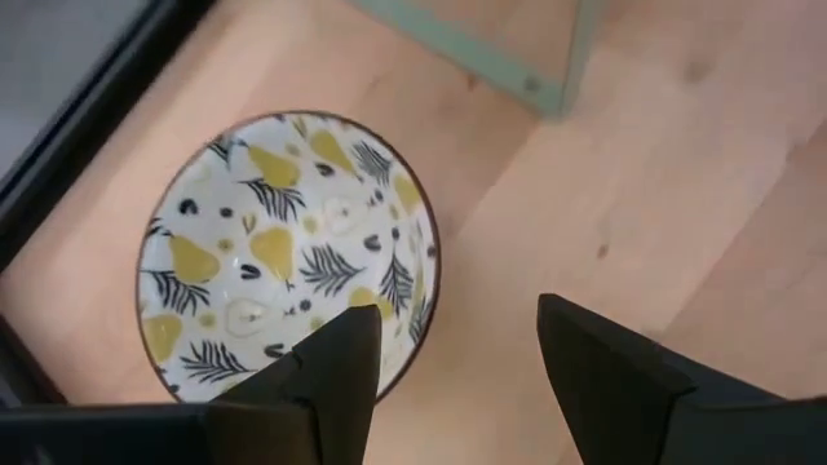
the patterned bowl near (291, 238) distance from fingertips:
106mm
